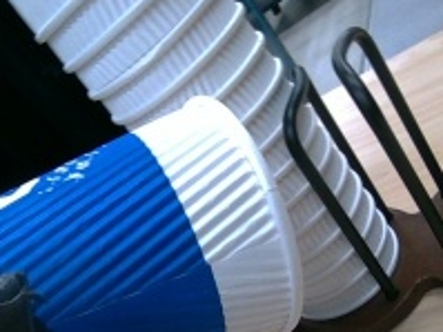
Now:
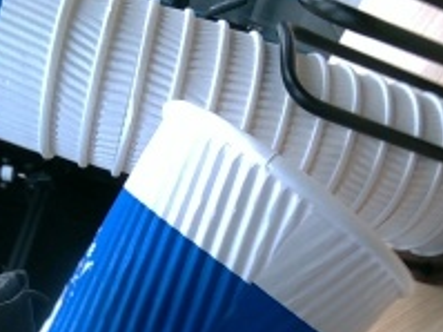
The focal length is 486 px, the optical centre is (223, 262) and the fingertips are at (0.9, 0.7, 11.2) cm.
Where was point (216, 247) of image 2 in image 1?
[199, 224]
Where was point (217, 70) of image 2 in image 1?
[238, 72]
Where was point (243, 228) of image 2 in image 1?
[226, 223]
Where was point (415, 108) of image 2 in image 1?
[357, 196]
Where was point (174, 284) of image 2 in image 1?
[153, 232]
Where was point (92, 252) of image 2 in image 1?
[83, 167]
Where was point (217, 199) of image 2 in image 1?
[220, 190]
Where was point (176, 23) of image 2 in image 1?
[228, 10]
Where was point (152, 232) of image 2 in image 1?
[155, 184]
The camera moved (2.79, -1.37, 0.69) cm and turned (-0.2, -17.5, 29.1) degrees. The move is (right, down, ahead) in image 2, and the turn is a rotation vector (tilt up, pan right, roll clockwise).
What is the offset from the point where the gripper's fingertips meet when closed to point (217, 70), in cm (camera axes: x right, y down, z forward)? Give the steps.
Same point in image 1: (238, 72)
Lens distortion: small
Corrected for the turn = (238, 72) rotated by (0.2, 17.5, -29.1) degrees = (286, 45)
Parallax in x = 286 - 217 = 69 px
Pixels from centre = 286 - 223 = 63 px
Depth = (focal length * move right - pixels from centre * move ahead) / parallax = (486 * 2.79 - 63 * 0.69) / 69 = (1355.94 - 43.47) / 69 = 1312.47 / 69 = 19.0 cm
Right of the camera = (x - centre x) * depth / focal length = (217 - 223) * 19.0 / 486 = -0.2 cm
Down from the camera = (y - centre y) * depth / focal length = (70 - 262) * 19.0 / 486 = -7.5 cm
Offset = (right, down, depth) - fingertips = (-0.2, -7.5, 19.0) - (0.9, 0.7, 11.2) = (-1.1, -8.2, 7.8) cm
Between the fingers? no
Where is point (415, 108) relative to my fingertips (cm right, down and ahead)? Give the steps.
Same point in image 1: (357, 196)
Lens distortion: small
Corrected for the turn = (357, 196) rotated by (0.2, 17.5, -29.1) degrees = (470, 81)
Parallax in x = 470 - 415 = 55 px
Pixels from centre = 470 - 223 = 247 px
Depth = (focal length * move right - pixels from centre * move ahead) / parallax = (486 * 2.79 - 247 * 0.69) / 55 = (1355.94 - 170.43) / 55 = 1185.51 / 55 = 21.6 cm
Right of the camera = (x - centre x) * depth / focal length = (415 - 223) * 21.6 / 486 = 8.5 cm
Down from the camera = (y - centre y) * depth / focal length = (108 - 262) * 21.6 / 486 = -6.8 cm
Offset = (right, down, depth) - fingertips = (8.5, -6.8, 21.6) - (0.9, 0.7, 11.2) = (7.6, -7.5, 10.4) cm
Between the fingers? no
